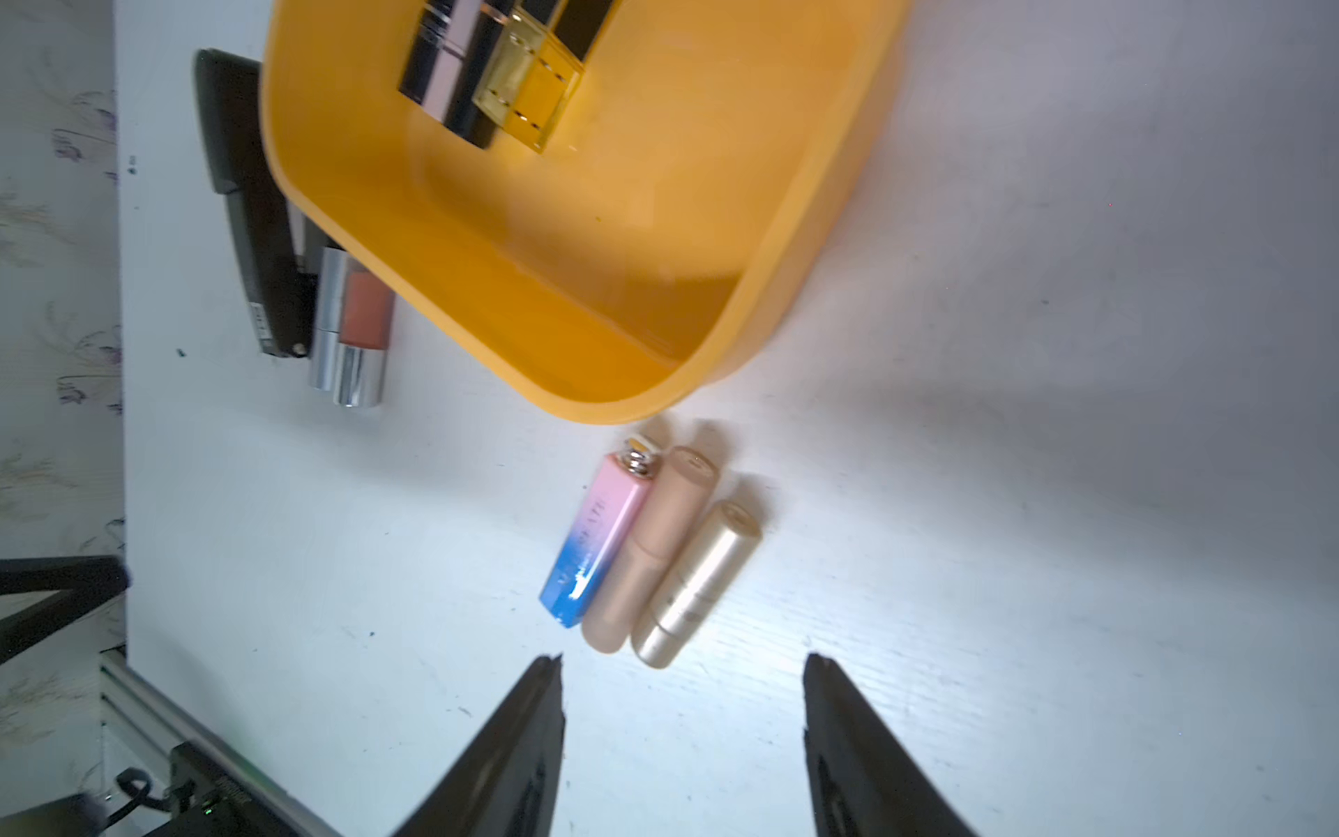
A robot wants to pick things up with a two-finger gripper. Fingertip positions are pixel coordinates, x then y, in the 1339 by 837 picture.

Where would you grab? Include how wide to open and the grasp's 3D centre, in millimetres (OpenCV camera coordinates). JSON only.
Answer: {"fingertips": [[582, 485], [736, 632]], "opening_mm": 85, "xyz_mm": [-8, 52, 191]}

